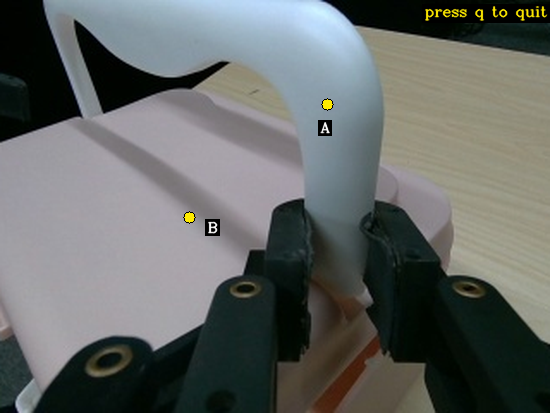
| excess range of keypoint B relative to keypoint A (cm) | 7.3 |
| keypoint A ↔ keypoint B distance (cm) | 8.9 |
